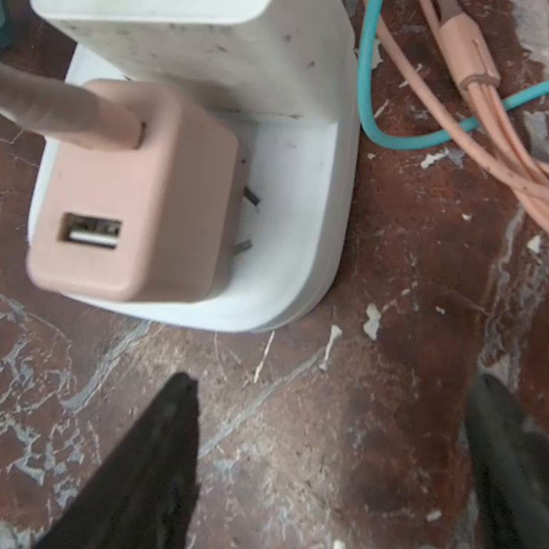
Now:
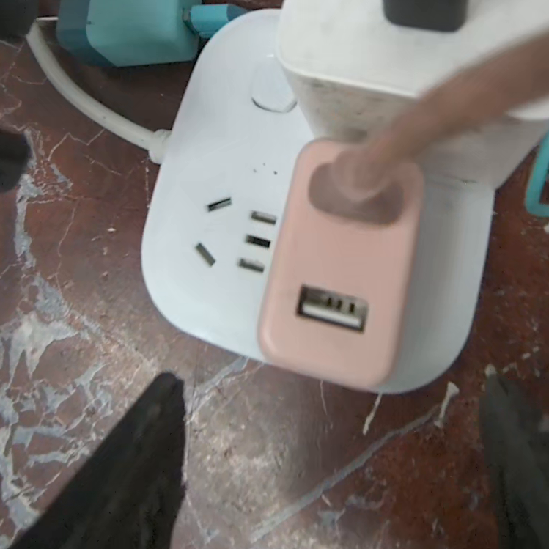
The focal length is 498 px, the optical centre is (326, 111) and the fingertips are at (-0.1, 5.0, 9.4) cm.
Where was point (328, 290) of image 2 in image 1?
[87, 214]
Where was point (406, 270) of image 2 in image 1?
[161, 188]
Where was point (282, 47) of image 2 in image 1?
out of view
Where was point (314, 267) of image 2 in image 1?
[75, 195]
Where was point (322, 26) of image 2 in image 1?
out of view
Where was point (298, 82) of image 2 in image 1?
[61, 28]
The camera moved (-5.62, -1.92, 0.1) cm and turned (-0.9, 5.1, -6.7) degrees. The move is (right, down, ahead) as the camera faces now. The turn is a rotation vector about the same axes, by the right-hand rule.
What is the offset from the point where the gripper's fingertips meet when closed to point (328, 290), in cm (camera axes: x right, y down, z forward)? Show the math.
Same point in image 1: (87, 214)
Lens distortion: small
Without the rotation = (87, 214) rotated by (0.9, -5.1, 6.7) degrees = (20, 178)
Parallax in x = 20 − 328 = -308 px
Pixels from centre = 20 − 326 = -306 px
Depth = (focal length × move right − pixels from centre × move ahead) / parallax = (498 × (-5.62) − (-306) × 0.1) / (-308) = (-2798.76 − (-30.6)) / (-308) = -2768.16 / (-308) = 9.0 cm
Right of the camera ≈ 0.0 cm
Down from the camera ≈ 3.0 cm
Offset = (right, down, depth) − fingertips = (0.0, 3.0, 9.0) − (-0.1, 5.0, 9.4) = (0.1, -2.0, -0.4) cm
Is that point where the fingertips would close? no
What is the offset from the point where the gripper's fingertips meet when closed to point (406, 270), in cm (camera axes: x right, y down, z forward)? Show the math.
Same point in image 1: (161, 188)
Lens distortion: small
Without the rotation = (161, 188) rotated by (0.9, -5.1, 6.7) degrees = (103, 160)
Parallax in x = 103 − 406 = -303 px
Pixels from centre = 103 − 326 = -223 px
Depth = (focal length × move right − pixels from centre × move ahead) / parallax = (498 × (-5.62) − (-223) × 0.1) / (-303) = (-2798.76 − (-22.3)) / (-303) = -2776.46 / (-303) = 9.2 cm
Right of the camera ≈ 1.5 cm
Down from the camera ≈ 2.7 cm
Offset = (right, down, depth) − fingertips = (1.5, 2.7, 9.2) − (-0.1, 5.0, 9.4) = (1.6, -2.3, -0.2) cm
Is that point where the fingertips would close? no
